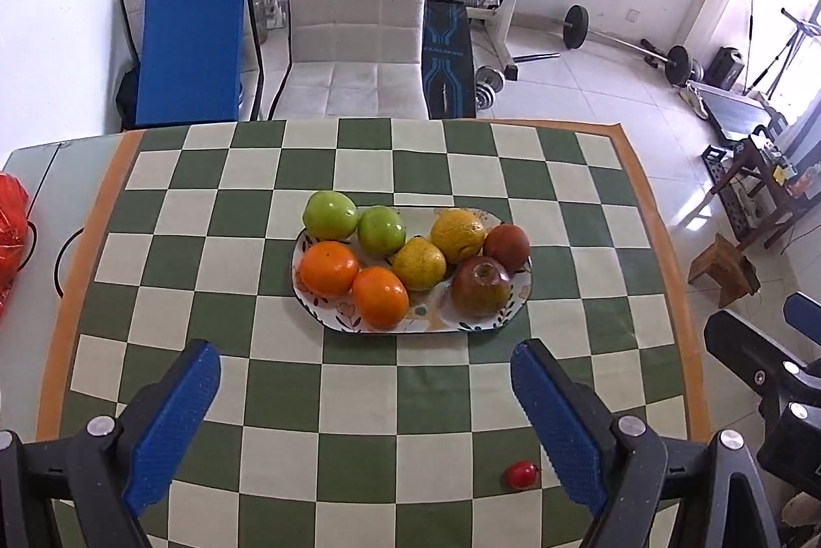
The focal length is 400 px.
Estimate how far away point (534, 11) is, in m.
2.02
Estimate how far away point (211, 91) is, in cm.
92.0
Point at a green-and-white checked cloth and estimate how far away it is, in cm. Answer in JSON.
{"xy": [255, 309], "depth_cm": 42.8}
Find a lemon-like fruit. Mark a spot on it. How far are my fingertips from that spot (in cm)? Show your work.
Where the fingertips would meet: pixel (362, 334), depth ≈ 13.1 cm
Lemon-like fruit: pixel (458, 234), depth ≈ 41.1 cm
Forward = object depth − fingertip depth = 41.1 − 13.1 = 28.0 cm
Right of the fingertips ≈ 10.0 cm
Down from the fingertips ≈ -3.0 cm
Total distance = √(forward² + right² + down²) = √(28.0² + 10.0² + (-3.0)²) = 29.9 cm
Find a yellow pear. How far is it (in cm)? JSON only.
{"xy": [420, 262], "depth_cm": 39.3}
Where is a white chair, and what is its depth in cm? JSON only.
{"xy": [352, 28], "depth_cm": 104.0}
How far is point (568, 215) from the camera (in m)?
0.50
